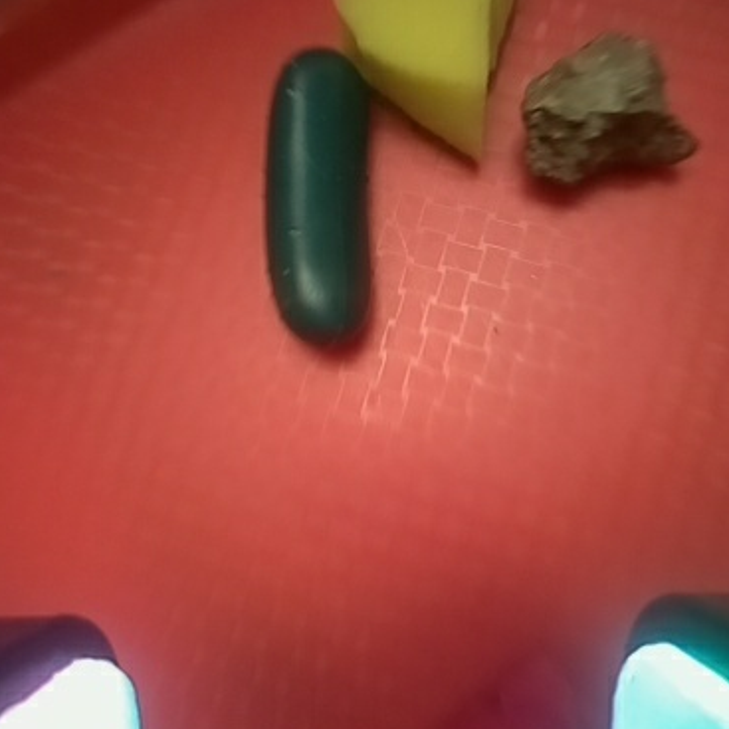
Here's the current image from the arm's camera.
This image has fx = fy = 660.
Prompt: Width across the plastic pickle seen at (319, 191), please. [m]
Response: Around 0.025 m, I'd say.

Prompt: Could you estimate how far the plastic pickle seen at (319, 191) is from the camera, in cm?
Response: Roughly 15.4 cm.

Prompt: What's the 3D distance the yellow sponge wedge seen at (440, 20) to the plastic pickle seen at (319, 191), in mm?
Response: About 47 mm.

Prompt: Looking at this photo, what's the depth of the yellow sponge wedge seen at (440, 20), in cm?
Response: The depth is 14.4 cm.

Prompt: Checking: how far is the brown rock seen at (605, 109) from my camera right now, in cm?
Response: Somewhere near 13.7 cm.

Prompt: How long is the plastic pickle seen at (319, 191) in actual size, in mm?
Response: About 74 mm, I think.

